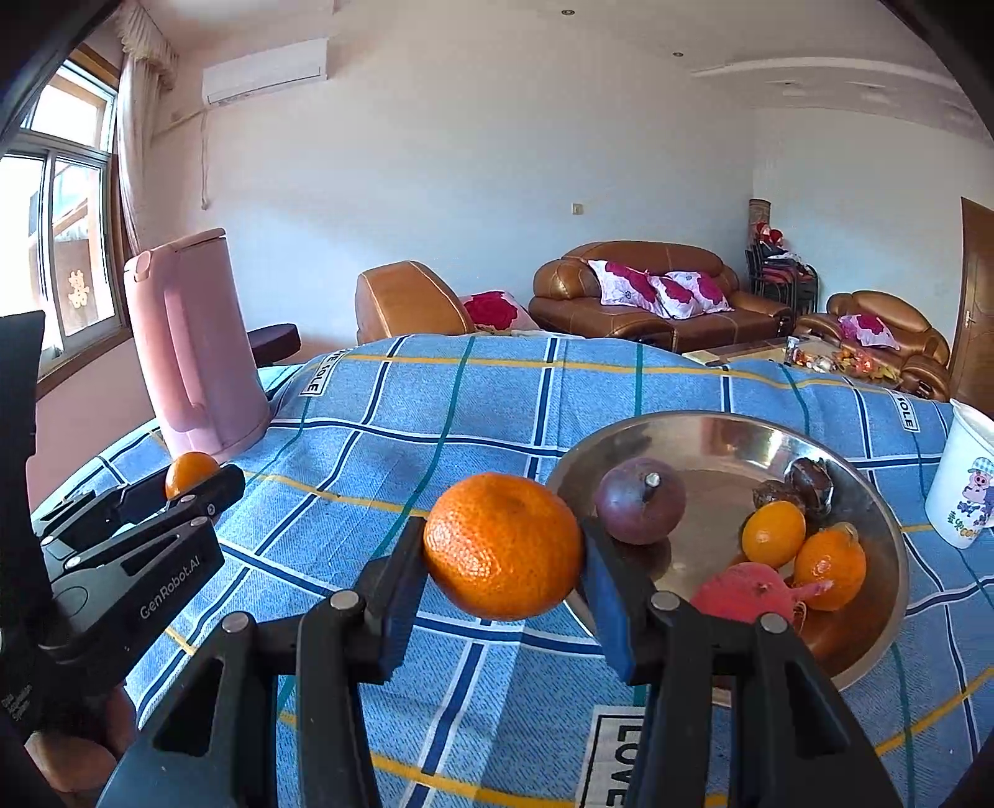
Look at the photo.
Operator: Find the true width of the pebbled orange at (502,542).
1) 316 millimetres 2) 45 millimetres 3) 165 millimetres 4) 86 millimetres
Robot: 2
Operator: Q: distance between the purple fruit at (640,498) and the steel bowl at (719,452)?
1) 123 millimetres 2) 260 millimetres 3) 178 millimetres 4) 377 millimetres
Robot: 1
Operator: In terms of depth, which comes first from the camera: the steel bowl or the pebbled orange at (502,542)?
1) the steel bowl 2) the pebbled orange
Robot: 2
